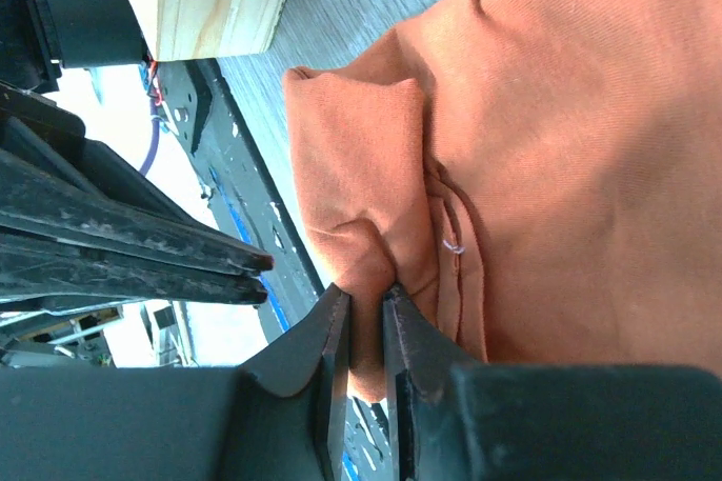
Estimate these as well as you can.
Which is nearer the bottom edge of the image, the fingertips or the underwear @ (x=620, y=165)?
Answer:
The fingertips are nearer the bottom of the image than the underwear @ (x=620, y=165).
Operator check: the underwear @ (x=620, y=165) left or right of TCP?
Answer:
Looks like right.
